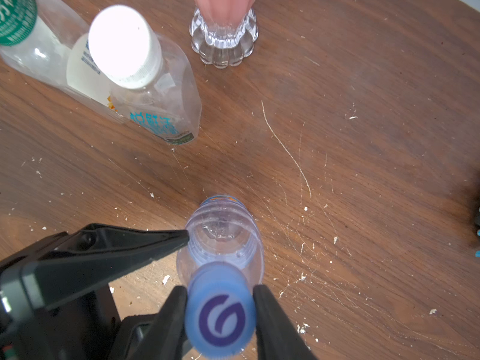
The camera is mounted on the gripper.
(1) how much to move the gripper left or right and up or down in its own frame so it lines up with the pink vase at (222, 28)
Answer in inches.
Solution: Right by 0.4 in, then up by 5.2 in.
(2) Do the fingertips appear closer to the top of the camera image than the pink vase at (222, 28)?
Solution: No.
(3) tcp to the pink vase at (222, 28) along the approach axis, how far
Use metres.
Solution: 0.219 m.
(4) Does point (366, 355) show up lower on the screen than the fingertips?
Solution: Yes.
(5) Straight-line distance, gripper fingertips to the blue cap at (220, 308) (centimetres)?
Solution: 1.5 cm.
